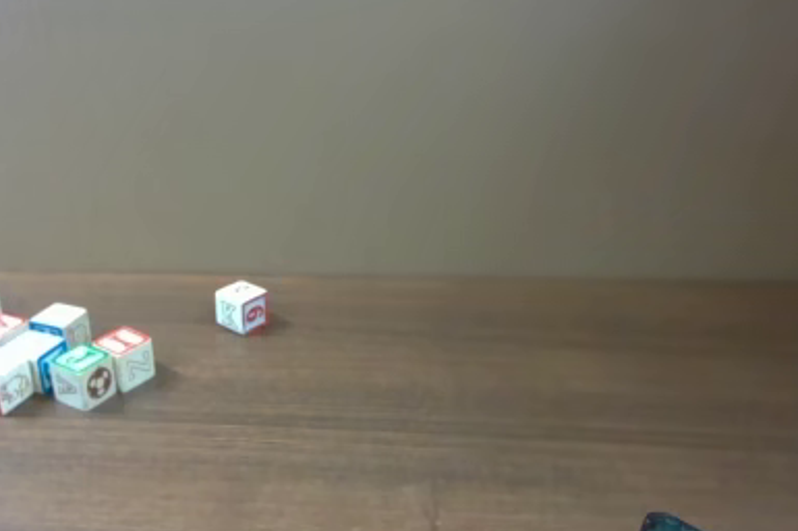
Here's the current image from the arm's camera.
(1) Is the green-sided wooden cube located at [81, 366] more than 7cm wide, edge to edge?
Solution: no
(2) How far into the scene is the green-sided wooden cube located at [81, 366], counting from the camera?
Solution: 42.9cm
